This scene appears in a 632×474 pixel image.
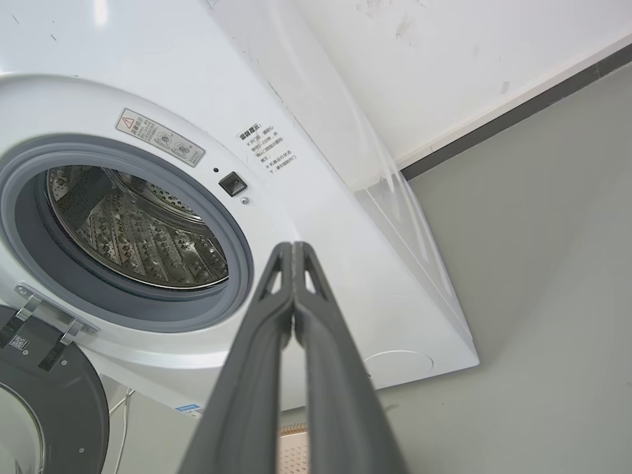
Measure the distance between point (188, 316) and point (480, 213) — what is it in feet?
2.111

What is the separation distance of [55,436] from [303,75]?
64.8 cm

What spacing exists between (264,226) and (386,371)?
339 mm

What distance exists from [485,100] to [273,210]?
73.6 cm

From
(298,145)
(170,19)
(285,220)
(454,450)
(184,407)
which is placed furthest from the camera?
(184,407)

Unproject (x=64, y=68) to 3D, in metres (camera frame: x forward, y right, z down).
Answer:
(0.241, -0.205, -0.138)

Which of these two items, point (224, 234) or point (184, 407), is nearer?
point (224, 234)

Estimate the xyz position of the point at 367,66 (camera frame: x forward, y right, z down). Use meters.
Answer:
(0.785, 0.122, -0.410)

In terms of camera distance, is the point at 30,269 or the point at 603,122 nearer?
the point at 30,269

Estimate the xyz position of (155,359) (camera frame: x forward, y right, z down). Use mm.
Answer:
(565, -292, 223)

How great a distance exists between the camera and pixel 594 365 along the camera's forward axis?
18.18 inches

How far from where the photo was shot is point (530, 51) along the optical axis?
0.751m

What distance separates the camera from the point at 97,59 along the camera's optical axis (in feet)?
0.777

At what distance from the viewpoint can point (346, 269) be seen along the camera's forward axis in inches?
15.13

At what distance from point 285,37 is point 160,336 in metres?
0.498

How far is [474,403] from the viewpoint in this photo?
0.516m

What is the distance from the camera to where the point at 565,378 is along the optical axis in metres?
0.472

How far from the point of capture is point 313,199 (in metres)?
0.320

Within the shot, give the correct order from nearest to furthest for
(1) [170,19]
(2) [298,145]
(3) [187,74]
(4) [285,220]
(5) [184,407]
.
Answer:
(1) [170,19] → (3) [187,74] → (2) [298,145] → (4) [285,220] → (5) [184,407]

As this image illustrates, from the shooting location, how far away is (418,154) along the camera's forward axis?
0.930 metres

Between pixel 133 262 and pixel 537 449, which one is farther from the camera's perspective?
pixel 133 262

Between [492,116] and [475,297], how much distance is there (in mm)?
488

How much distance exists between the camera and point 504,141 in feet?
2.777
